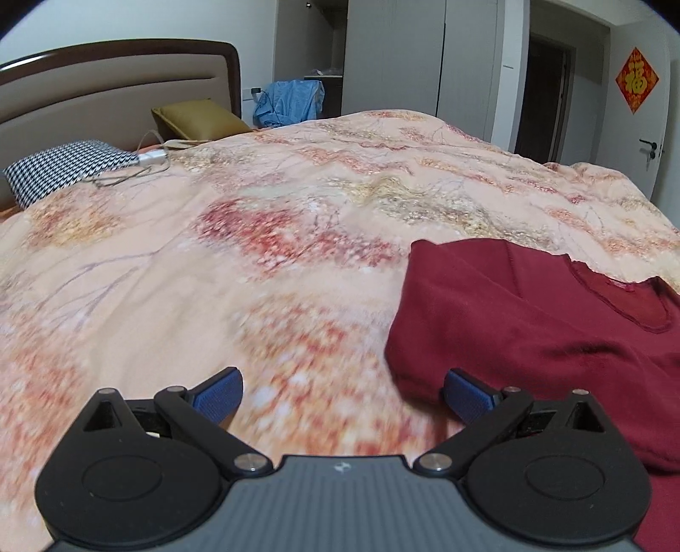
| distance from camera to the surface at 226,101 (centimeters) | 151 |
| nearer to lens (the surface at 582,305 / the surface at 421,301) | surface at 421,301 |
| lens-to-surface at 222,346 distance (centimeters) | 18 |
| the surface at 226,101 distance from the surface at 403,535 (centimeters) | 201 |
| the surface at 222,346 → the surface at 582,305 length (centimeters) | 31 |
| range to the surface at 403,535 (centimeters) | 4 |
